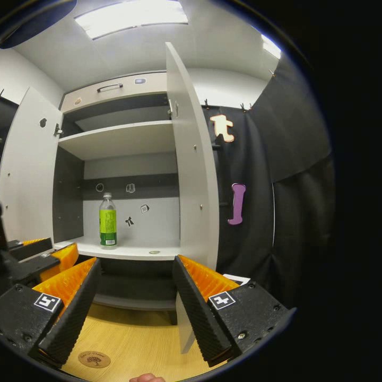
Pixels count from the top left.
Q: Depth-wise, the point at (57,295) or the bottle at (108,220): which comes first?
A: The point at (57,295)
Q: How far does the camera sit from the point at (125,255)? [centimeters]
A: Roughly 43.2 cm
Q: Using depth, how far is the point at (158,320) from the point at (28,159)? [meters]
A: Roughly 0.829 m
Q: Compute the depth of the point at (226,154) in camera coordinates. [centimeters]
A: Roughly 103.5 cm
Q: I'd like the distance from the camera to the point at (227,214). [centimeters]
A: Roughly 98.8 cm
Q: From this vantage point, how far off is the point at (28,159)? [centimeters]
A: Roughly 32.4 cm
